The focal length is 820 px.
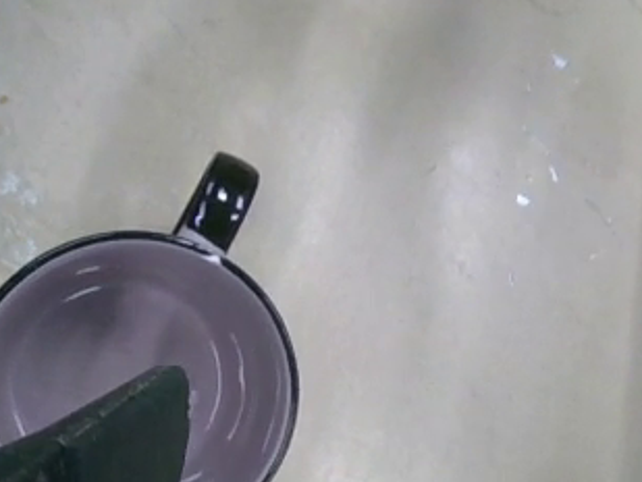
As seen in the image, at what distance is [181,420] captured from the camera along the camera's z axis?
0.15 m

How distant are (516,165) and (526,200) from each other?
17mm

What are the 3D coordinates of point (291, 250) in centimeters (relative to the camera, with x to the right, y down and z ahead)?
(-1.1, 0.4, 33.3)

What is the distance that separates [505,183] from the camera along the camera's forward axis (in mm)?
365

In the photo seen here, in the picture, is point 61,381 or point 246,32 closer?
point 61,381

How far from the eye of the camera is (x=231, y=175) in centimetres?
25.6

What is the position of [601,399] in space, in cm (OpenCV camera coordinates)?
(13.1, 7.4, 36.5)

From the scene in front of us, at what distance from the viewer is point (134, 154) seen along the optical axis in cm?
32.1

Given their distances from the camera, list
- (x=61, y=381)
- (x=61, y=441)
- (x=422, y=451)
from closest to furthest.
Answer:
(x=61, y=441) → (x=61, y=381) → (x=422, y=451)

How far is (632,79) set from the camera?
39.4 cm

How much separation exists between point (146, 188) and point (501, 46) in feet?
0.56

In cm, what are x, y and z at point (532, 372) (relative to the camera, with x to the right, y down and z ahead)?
(9.5, 5.9, 35.6)

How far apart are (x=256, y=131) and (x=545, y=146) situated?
0.442 feet

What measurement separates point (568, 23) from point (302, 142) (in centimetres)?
14.8

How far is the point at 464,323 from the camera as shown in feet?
1.15

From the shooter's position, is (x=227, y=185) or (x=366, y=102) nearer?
(x=227, y=185)

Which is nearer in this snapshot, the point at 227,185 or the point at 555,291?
the point at 227,185

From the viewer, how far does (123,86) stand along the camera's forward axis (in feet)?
1.06

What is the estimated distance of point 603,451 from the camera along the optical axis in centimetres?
36.1

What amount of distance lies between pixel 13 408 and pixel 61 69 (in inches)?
5.28

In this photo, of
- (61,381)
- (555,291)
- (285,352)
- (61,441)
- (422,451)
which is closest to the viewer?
(61,441)

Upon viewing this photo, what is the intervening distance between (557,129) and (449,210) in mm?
71

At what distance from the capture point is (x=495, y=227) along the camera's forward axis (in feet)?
1.18
